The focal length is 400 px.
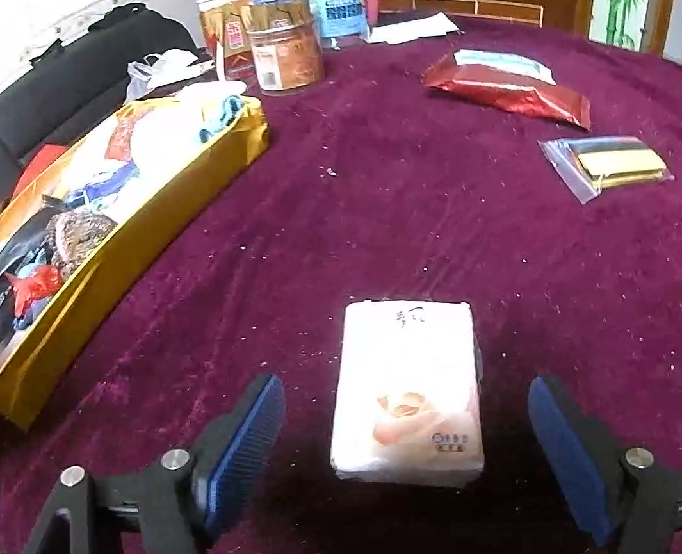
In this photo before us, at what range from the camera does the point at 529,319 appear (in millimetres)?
180

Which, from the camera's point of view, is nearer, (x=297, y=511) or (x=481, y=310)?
(x=297, y=511)

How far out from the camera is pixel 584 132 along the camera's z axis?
294 millimetres

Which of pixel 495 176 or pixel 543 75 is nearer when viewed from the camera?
pixel 495 176

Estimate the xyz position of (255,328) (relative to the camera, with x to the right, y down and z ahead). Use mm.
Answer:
(-46, 27, 204)

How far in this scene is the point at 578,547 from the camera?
0.344ft

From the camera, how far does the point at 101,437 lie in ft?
0.559

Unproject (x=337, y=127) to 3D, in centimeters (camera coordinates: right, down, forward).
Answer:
(-0.6, -13.2, 33.5)

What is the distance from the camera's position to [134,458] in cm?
16.2

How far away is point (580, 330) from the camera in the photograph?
170 mm

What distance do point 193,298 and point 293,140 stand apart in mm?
177

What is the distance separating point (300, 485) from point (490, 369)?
0.099 metres

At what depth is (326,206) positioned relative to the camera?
10.32 inches

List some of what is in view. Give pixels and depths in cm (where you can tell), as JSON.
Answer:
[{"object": "white-and-blue packet", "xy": [499, 64], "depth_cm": 37.3}, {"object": "pink-and-white tissue pack", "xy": [409, 390], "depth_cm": 14.0}, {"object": "maroon tablecloth", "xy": [409, 198], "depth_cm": 25.6}, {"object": "red foil packet", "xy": [511, 98], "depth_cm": 32.3}, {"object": "black sofa", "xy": [57, 57]}]

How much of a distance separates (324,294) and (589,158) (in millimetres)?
218

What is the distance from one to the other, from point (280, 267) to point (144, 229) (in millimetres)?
100

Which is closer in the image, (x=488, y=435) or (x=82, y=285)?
(x=488, y=435)

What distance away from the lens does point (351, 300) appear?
20.7 cm
